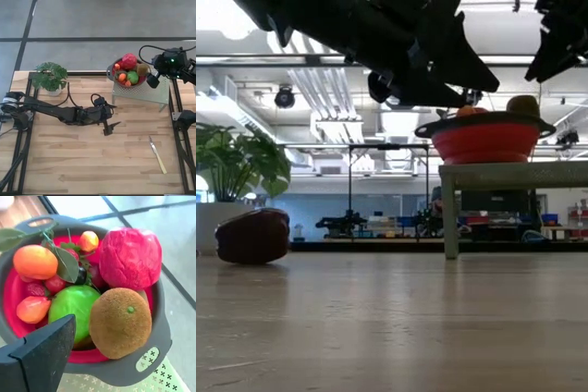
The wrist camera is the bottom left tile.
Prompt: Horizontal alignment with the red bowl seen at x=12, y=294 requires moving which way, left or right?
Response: left

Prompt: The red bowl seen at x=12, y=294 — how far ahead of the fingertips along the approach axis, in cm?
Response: 8.9

